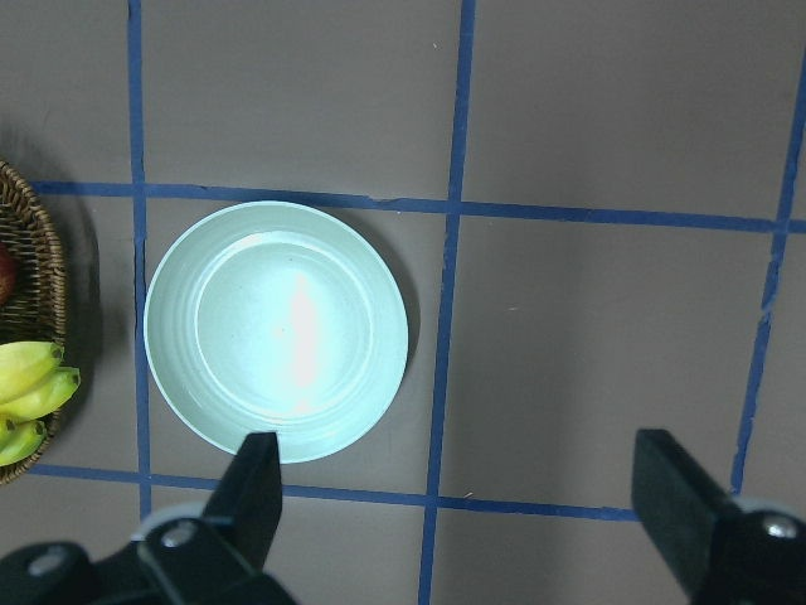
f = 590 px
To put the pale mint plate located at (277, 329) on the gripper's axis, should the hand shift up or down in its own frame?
down
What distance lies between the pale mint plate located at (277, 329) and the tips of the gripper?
12.4 inches
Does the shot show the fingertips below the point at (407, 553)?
no
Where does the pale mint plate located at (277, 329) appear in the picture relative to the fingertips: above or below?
above
